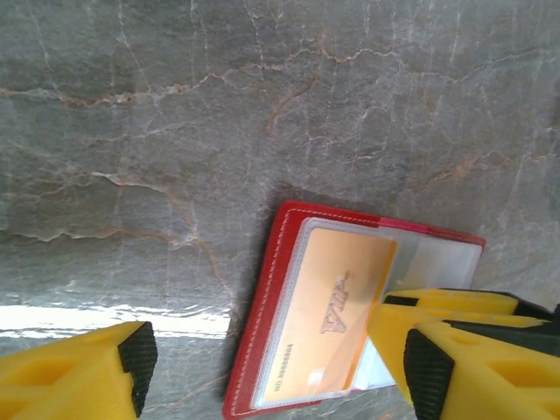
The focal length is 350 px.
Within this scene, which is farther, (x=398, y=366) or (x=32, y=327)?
(x=398, y=366)

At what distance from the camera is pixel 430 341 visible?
8.0 centimetres

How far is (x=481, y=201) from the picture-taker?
0.21m

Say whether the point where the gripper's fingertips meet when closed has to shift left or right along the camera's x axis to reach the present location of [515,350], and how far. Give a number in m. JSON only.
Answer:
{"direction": "right", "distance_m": 0.050}

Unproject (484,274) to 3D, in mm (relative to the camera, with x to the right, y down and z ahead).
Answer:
(146, 44, 239)

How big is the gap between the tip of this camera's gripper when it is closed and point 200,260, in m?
0.05

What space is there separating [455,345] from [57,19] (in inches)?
5.16

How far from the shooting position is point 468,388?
0.212ft

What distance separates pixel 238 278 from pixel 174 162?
5.6 centimetres

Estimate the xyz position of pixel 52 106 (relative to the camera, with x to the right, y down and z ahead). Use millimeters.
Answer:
(-65, -30, 99)

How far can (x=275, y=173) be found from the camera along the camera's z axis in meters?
0.14

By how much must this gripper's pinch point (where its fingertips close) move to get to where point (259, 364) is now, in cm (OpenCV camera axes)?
(-0.8, 3.4, 5.9)

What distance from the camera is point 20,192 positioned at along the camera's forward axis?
3.99 inches

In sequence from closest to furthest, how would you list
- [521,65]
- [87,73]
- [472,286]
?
[87,73]
[521,65]
[472,286]

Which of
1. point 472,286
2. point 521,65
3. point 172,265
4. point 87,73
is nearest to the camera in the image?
point 87,73

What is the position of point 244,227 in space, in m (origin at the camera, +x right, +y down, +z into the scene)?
(-0.013, 0.007, 0.140)

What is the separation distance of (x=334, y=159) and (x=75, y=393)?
0.12 m

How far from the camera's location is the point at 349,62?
0.14m

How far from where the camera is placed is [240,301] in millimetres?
149

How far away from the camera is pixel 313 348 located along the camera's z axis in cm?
16.5

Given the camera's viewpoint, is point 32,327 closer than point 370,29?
Yes

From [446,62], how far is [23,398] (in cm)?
19.8

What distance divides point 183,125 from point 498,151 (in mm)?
190

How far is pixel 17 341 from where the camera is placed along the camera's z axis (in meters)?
0.11

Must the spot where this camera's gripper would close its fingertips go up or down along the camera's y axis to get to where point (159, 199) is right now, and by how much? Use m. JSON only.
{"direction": "up", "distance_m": 0.039}

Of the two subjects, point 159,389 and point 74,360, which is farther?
point 159,389

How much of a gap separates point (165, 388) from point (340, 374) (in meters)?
0.09
